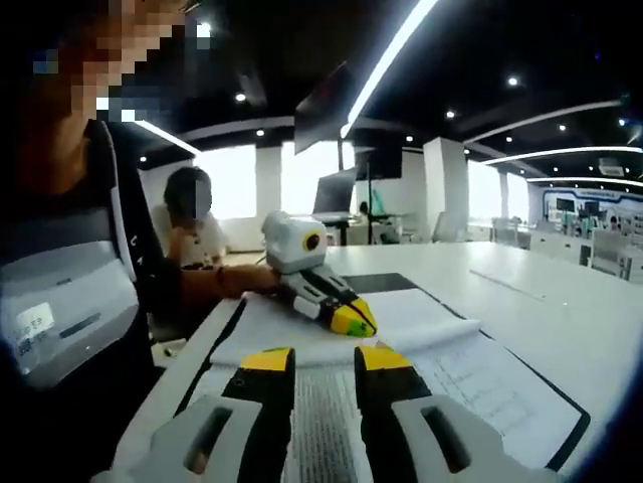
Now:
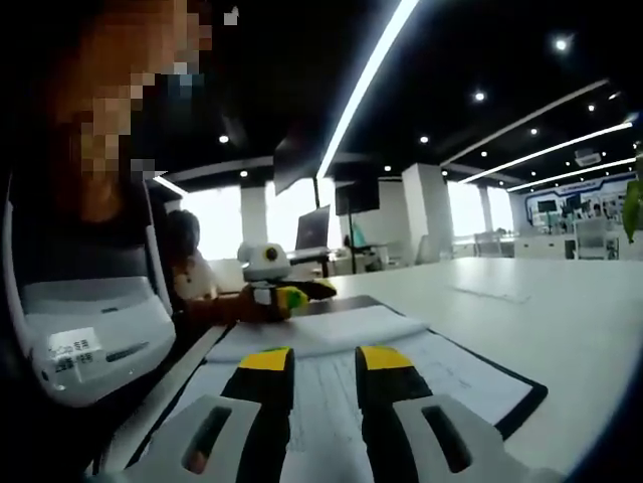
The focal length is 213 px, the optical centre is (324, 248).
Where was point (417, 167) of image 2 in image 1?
[439, 141]
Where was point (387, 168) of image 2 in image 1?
[409, 139]
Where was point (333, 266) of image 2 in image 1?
[349, 232]
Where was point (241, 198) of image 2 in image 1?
[256, 158]
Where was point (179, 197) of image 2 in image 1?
[192, 156]
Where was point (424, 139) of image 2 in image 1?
[450, 114]
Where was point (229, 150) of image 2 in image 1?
[246, 109]
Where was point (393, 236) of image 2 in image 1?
[410, 208]
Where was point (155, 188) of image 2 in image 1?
[168, 147]
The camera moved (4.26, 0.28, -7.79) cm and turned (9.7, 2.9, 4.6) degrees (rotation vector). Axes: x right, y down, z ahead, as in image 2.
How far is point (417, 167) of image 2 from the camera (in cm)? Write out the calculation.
Match in image 1: (439, 141)
Lens distortion: too large to triangulate
Depth by eye ≈ 421.7 cm
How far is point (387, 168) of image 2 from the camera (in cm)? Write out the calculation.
Match in image 1: (409, 139)
Lens distortion: too large to triangulate
Depth by eye ≈ 469.6 cm
